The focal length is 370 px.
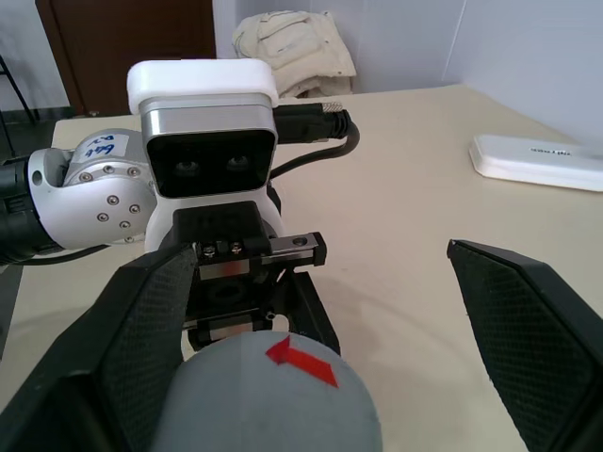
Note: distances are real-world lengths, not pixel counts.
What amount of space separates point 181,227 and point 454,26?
3.152 feet

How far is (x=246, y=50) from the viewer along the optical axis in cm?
128.3

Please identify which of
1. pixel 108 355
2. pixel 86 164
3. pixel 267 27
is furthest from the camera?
pixel 267 27

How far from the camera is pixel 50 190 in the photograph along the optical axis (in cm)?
19.5

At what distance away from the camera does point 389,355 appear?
29.2cm

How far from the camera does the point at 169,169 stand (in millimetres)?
127

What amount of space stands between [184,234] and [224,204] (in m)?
0.021

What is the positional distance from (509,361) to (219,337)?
0.116 meters

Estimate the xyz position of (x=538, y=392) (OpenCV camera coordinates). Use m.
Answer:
(0.043, 0.031, 0.067)

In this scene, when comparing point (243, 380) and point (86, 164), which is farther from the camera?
point (86, 164)

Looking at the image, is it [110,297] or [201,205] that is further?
[201,205]

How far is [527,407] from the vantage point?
2.77 inches

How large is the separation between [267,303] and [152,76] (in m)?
0.099

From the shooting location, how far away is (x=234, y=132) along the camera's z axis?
0.118 m

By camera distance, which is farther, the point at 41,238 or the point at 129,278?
the point at 41,238

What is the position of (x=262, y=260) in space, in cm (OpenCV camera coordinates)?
(-1.3, 1.5, 14.5)

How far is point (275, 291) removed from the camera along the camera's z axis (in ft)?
0.536

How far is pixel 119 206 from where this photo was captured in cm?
20.3

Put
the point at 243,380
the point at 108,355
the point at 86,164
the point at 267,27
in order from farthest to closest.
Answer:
the point at 267,27 → the point at 86,164 → the point at 243,380 → the point at 108,355

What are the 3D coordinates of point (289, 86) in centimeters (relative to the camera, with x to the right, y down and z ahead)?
(-2.2, -42.0, 117.1)

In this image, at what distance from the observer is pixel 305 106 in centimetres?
15.0

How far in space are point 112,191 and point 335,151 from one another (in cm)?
12.2

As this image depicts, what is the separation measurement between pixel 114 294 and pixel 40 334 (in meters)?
0.284
